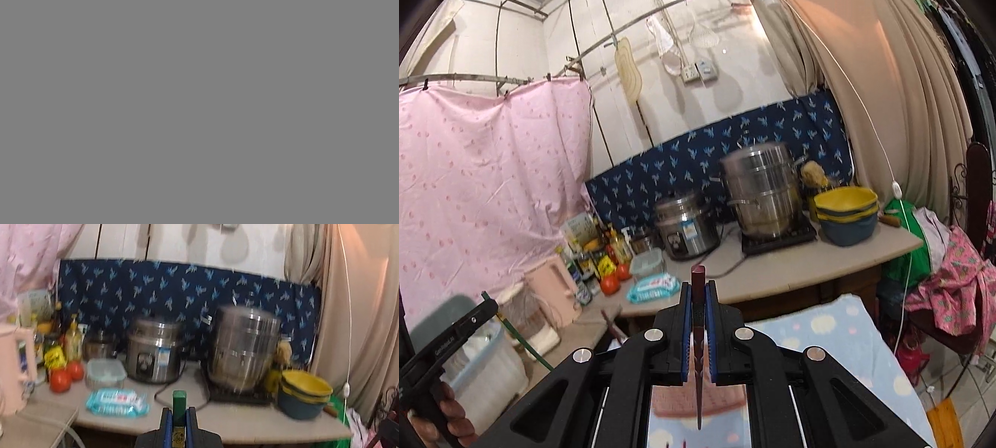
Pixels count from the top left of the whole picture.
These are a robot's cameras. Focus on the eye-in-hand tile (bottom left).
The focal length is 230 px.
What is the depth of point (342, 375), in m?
1.094
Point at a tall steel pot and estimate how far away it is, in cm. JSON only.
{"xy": [243, 343], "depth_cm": 82.1}
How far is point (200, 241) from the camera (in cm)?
114.0
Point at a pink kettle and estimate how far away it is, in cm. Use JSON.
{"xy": [8, 365], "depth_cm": 49.9}
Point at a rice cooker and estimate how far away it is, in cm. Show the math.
Pixel: (154, 350)
Endpoints: (151, 384), (159, 318)
Apparent size = sqrt((159 - 151)^2 + (384 - 318)^2) = 66 px
Physical size ≈ 26.9 cm
Depth = focal length * physical size / apparent size = 230 * 26.9 / 66 = 93.7 cm
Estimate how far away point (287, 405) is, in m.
0.827
